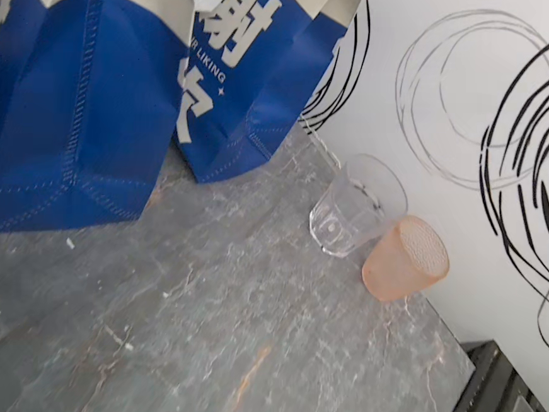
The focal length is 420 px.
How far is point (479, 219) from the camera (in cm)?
53.6
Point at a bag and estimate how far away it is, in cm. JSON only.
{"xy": [262, 45], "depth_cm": 34.9}
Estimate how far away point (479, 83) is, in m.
0.50
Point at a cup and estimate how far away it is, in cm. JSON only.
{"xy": [405, 265], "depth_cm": 43.8}
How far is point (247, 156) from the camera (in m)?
0.45
